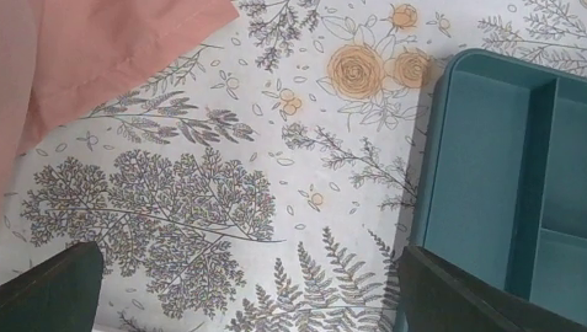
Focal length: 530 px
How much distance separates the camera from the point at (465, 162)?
I'd say 14.5 inches.
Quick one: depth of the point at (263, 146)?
13.6 inches.
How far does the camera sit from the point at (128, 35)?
Roughly 13.0 inches from the viewpoint.
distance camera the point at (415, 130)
I'd estimate 14.5 inches.
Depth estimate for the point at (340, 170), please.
The depth is 13.9 inches.
